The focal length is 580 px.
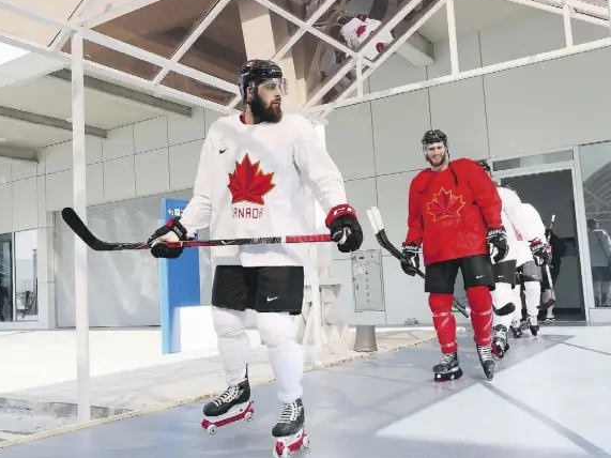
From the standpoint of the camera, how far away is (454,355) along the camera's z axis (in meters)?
4.09

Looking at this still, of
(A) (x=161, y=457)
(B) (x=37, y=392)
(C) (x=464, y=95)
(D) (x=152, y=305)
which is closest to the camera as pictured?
(A) (x=161, y=457)

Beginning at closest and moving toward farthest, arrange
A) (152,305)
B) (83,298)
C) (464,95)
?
(83,298)
(464,95)
(152,305)

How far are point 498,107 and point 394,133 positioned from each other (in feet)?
6.61

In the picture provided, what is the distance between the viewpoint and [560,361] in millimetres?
4647

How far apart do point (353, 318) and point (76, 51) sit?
8.60 meters

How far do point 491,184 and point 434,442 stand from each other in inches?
80.1

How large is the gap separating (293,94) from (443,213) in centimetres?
241

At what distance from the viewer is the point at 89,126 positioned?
604 inches

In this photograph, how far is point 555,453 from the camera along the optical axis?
7.42 feet

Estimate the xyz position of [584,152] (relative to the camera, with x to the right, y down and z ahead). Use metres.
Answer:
(4.44, -1.22, 9.27)

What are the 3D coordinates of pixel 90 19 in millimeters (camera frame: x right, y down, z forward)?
(-1369, -1332, 3716)

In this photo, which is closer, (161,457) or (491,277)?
(161,457)

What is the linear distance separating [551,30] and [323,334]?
668 centimetres

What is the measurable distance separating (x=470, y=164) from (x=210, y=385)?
2.79m

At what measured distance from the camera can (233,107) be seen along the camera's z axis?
542 cm

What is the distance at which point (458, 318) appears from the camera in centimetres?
1009

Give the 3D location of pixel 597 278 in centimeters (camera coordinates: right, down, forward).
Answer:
(459, 78, 915)

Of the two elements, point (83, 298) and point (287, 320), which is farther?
point (83, 298)

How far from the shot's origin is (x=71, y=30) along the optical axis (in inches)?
147

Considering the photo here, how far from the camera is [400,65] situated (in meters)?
11.2

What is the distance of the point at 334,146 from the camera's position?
39.2ft

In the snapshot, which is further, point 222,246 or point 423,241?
point 423,241
